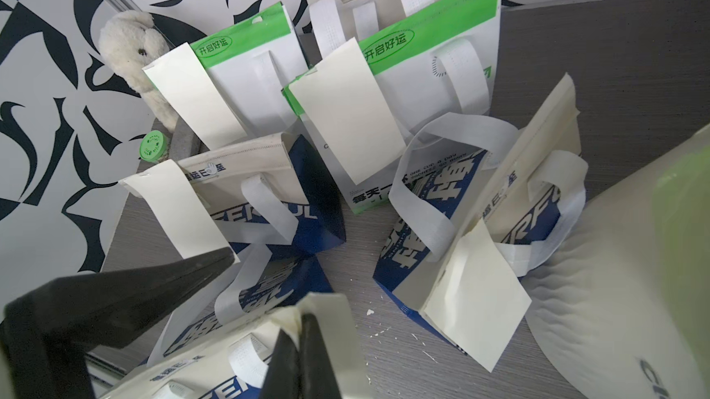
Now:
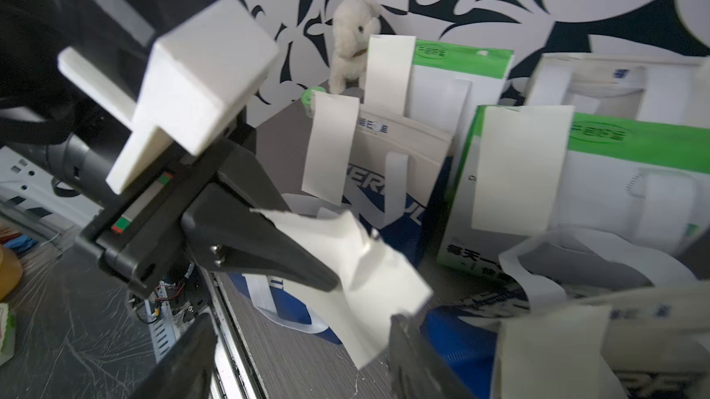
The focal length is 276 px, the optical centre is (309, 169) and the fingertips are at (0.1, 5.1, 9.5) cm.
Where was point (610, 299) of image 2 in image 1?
[479, 208]
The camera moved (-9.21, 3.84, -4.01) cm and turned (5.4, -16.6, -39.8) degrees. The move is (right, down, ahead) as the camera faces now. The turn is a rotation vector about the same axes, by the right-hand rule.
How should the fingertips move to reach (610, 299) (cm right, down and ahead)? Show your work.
Match in image 1: (479, 208)
Lens distortion: small
With the camera's turn undone = (479, 208) rotated by (-5.4, 16.6, 39.8) degrees = (519, 407)
Parallax in y = 407 - 299 = 108 px
Pixels from centre = 407 - 169 = 238 px
Depth = (focal length · move down - pixels from centre · move ahead) / parallax = (276 · 3.84 - 238 · (-4.01)) / 108 = (1059.84 - (-954.38)) / 108 = 2014.22 / 108 = 18.7 cm
Right of the camera ≈ 20.5 cm
Down from the camera ≈ 8.2 cm
Offset = (right, down, depth) - fingertips = (20.5, 8.2, 18.7) - (0.1, 5.1, 9.5) = (20.4, 3.1, 9.2) cm
Is that point where the fingertips would close? no
